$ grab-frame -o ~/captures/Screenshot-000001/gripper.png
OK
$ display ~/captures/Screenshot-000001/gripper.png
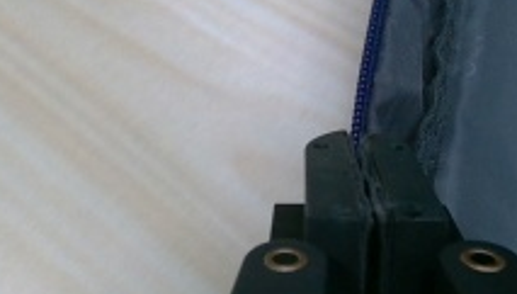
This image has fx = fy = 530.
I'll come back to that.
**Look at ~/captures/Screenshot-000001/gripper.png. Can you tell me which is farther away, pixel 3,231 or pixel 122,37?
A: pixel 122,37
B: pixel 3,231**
A

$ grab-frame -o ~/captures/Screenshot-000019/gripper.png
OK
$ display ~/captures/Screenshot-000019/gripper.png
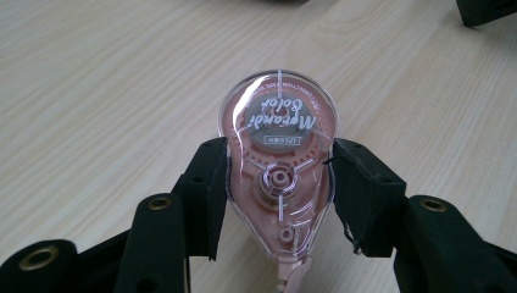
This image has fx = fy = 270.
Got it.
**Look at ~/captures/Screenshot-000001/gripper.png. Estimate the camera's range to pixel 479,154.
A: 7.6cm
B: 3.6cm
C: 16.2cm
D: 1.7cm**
C

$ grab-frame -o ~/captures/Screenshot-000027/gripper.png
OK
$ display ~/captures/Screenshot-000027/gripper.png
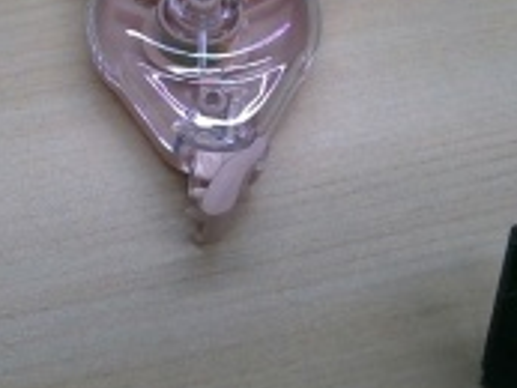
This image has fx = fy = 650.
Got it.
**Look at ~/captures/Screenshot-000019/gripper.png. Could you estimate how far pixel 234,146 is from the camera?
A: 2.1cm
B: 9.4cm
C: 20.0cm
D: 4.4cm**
B

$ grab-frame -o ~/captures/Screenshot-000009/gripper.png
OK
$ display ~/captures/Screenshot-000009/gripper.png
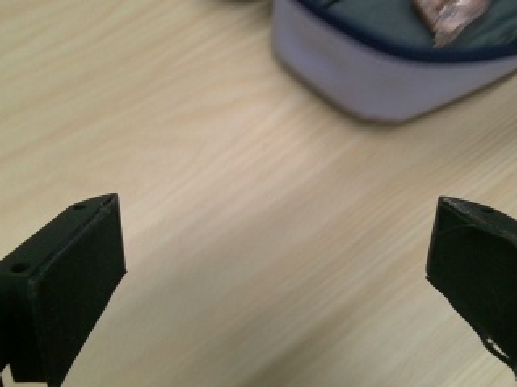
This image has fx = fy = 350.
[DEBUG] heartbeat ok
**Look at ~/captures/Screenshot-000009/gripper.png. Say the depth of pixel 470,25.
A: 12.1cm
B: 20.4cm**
B

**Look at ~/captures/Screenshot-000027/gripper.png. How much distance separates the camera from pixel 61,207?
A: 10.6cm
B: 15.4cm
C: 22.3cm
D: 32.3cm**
A

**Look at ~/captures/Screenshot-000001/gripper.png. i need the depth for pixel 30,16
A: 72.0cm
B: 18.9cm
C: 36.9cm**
B

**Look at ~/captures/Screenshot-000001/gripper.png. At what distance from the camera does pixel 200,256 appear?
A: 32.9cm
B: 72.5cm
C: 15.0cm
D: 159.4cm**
C

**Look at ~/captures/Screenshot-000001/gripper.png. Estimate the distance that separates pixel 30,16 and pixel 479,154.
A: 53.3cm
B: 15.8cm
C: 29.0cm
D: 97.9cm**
B

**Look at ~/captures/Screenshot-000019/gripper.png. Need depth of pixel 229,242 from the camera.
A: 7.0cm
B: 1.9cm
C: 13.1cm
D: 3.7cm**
C

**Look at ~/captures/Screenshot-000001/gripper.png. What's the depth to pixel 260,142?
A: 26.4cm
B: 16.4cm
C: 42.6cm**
B

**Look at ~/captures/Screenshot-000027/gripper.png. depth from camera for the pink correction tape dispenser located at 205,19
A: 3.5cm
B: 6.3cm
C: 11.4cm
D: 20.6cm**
C

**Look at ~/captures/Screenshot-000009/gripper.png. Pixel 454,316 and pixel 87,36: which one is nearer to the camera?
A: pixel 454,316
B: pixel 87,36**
A

